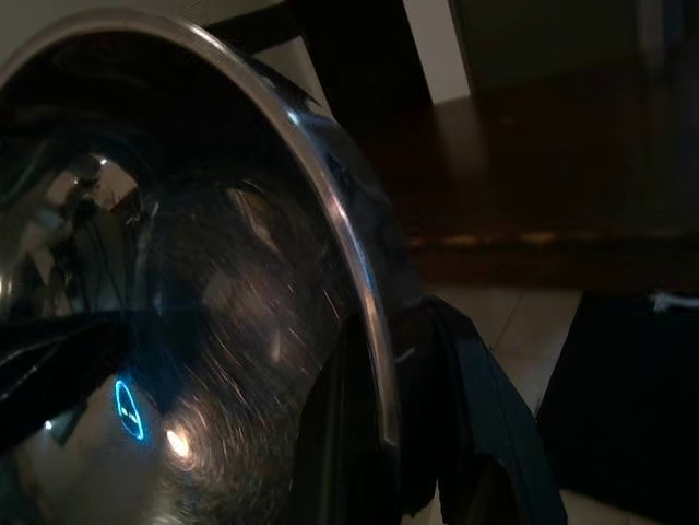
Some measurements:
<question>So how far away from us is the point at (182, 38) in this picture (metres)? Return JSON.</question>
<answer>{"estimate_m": 0.082}</answer>
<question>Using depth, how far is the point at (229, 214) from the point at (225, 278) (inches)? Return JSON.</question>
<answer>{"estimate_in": 0.8}</answer>
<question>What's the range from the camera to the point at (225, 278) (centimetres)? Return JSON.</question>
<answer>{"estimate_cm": 13.5}</answer>
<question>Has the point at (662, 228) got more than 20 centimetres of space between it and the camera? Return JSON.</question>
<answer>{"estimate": true}</answer>
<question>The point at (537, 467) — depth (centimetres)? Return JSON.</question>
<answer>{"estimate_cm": 6.5}</answer>
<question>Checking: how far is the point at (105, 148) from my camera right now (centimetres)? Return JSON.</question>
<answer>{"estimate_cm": 14.2}</answer>
